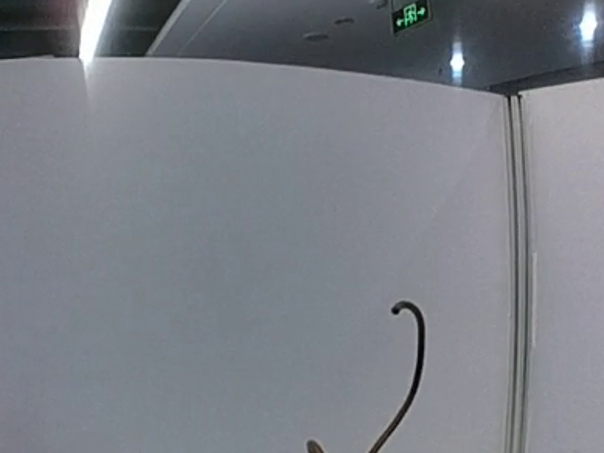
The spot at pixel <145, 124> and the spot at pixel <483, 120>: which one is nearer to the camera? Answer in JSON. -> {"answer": "spot at pixel <145, 124>"}
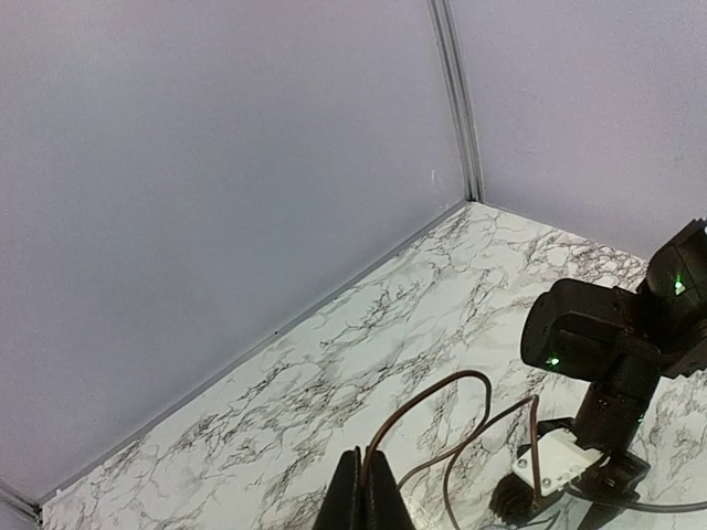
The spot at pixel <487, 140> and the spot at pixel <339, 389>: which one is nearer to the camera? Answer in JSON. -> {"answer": "spot at pixel <339, 389>"}
